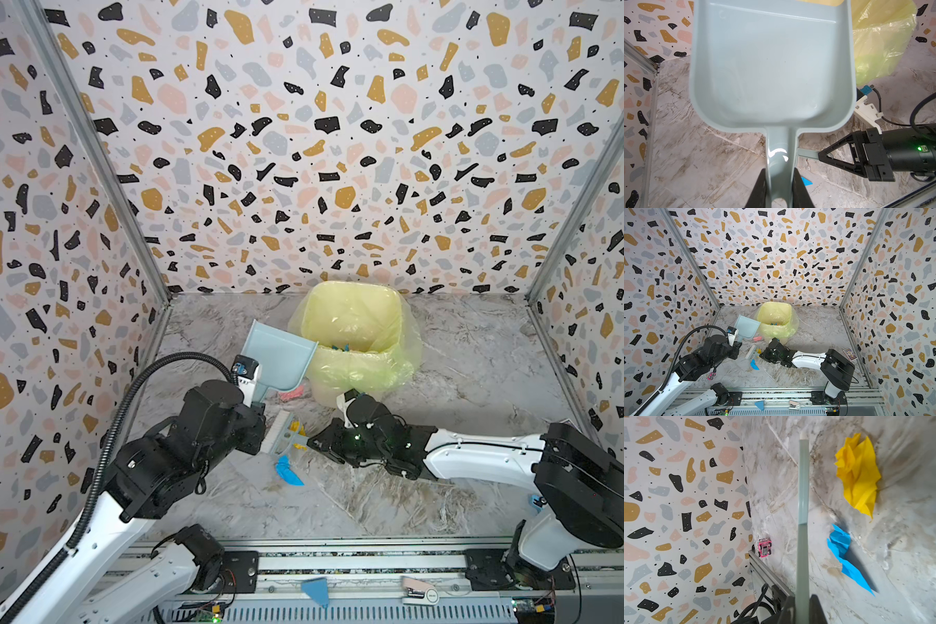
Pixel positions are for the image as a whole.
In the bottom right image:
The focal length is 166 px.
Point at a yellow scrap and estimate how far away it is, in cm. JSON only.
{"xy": [858, 476], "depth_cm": 17.1}
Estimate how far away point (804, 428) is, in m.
0.239
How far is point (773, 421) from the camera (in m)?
0.311
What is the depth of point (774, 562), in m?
0.411
